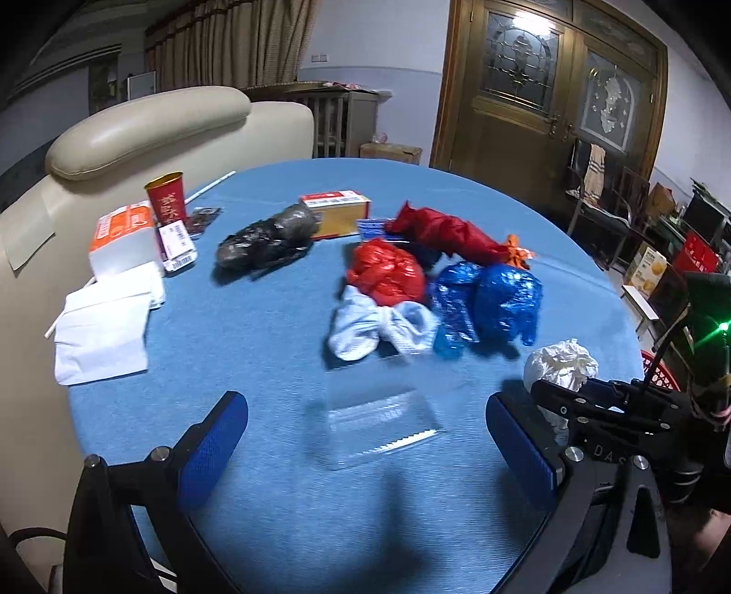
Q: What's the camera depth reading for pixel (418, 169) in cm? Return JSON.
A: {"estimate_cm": 66.5}
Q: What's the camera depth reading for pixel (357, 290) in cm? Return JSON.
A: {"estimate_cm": 23.9}
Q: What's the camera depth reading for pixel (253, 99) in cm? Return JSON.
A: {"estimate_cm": 164.5}
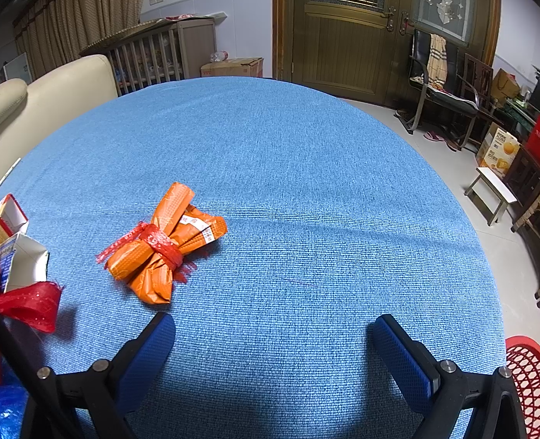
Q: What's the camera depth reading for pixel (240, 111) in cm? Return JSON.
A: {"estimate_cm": 28.8}
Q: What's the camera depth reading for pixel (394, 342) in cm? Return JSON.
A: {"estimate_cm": 7.8}
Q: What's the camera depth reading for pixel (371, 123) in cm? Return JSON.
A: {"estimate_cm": 27.5}
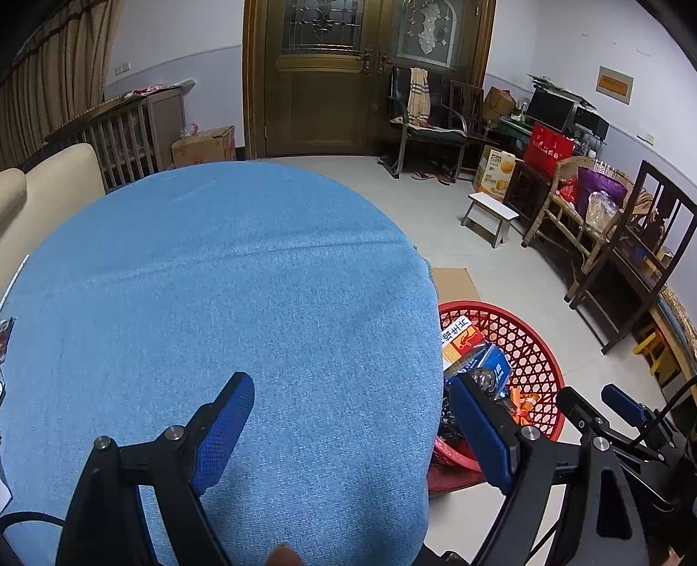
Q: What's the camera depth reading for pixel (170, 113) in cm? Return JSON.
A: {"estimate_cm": 154.6}
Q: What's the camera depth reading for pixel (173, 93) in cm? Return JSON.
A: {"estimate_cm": 149.5}
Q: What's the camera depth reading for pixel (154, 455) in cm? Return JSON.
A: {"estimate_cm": 5.3}
